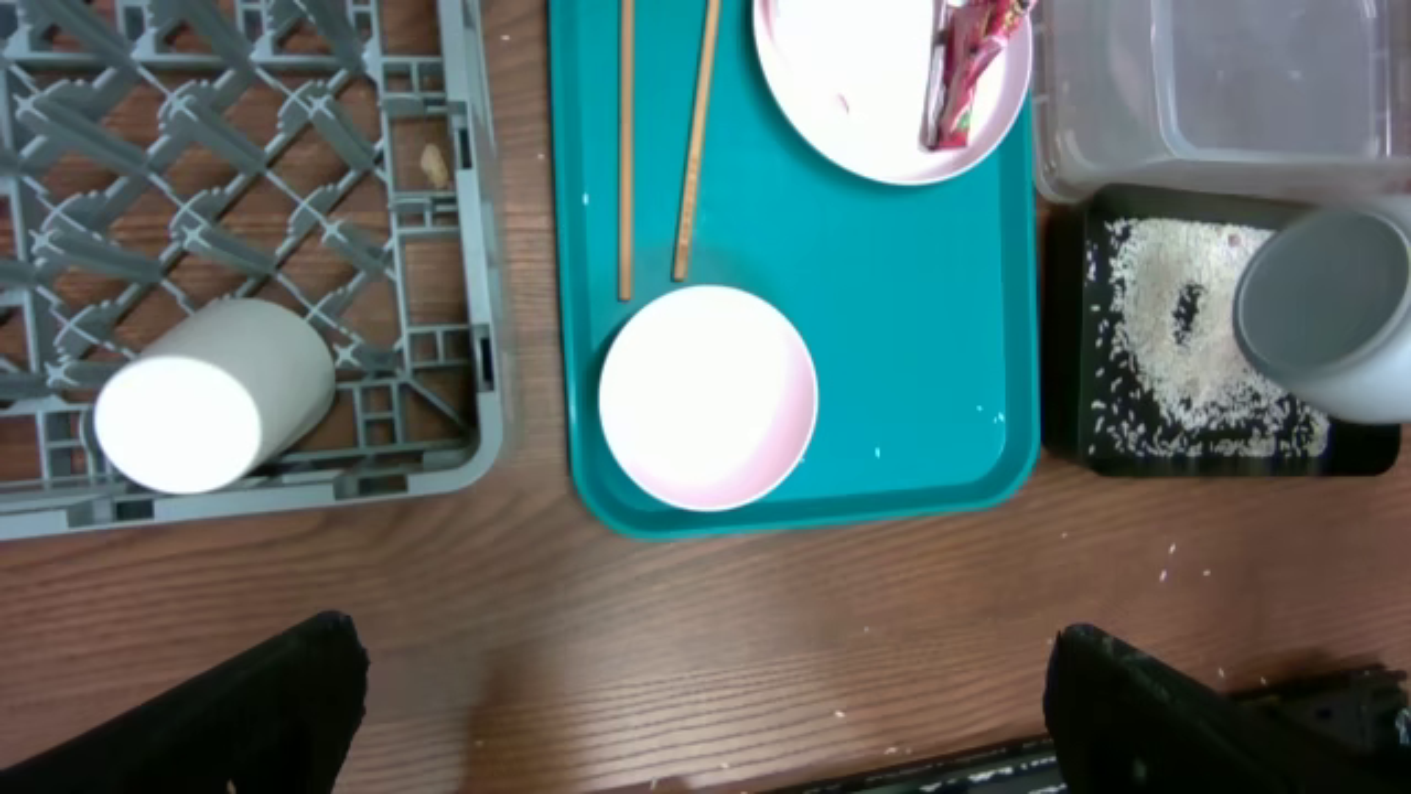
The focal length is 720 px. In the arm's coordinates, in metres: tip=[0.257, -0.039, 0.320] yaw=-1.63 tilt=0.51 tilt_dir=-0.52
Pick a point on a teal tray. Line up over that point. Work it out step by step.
Teal tray: pixel (894, 267)
Going straight down, the gripper lands at: (572, 455)
Offset right in the image ≈ 0.201 m
Offset up in the image ≈ 0.115 m
Image right, in the arm's axes = (cos(yaw), sin(yaw)) = (cos(-1.63), sin(-1.63)) = (-0.059, -0.998)
Image up, in the arm's axes = (-sin(yaw), cos(yaw)) = (0.998, -0.059)
Move = offset right × image right + offset up × image up = 0.201 × (-0.059, -0.998) + 0.115 × (0.998, -0.059) = (0.103, -0.207) m
Goal = tip + move = (0.257, -0.039) + (0.103, -0.207) = (0.360, -0.246) m
Distance to move = √(0.103² + (-0.207)²) = 0.231 m
Lined up to begin with (within 0.02 m)? 0.231 ≥ 0.02, so no
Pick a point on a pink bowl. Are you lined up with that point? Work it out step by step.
Pink bowl: pixel (708, 393)
Going straight down, the gripper lands at: (572, 455)
Offset right in the image ≈ 0.076 m
Offset up in the image ≈ 0.035 m
Image right, in the arm's axes = (cos(yaw), sin(yaw)) = (cos(-1.63), sin(-1.63)) = (-0.059, -0.998)
Image up, in the arm's axes = (-sin(yaw), cos(yaw)) = (0.998, -0.059)
Move = offset right × image right + offset up × image up = 0.076 × (-0.059, -0.998) + 0.035 × (0.998, -0.059) = (0.030, -0.078) m
Goal = tip + move = (0.257, -0.039) + (0.030, -0.078) = (0.287, -0.117) m
Distance to move = √(0.030² + (-0.078)²) = 0.084 m
Lined up (within 0.02 m)? 0.084 ≥ 0.02, so no
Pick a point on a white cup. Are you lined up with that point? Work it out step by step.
White cup: pixel (223, 393)
Going straight down, the gripper lands at: (572, 455)
Offset right in the image ≈ -0.137 m
Offset up in the image ≈ 0.034 m
Image right, in the arm's axes = (cos(yaw), sin(yaw)) = (cos(-1.63), sin(-1.63)) = (-0.059, -0.998)
Image up, in the arm's axes = (-sin(yaw), cos(yaw)) = (0.998, -0.059)
Move = offset right × image right + offset up × image up = -0.137 × (-0.059, -0.998) + 0.034 × (0.998, -0.059) = (0.042, 0.135) m
Goal = tip + move = (0.257, -0.039) + (0.042, 0.135) = (0.299, 0.096) m
Distance to move = √(0.042² + 0.135²) = 0.141 m
Lined up (within 0.02 m)? 0.141 ≥ 0.02, so no
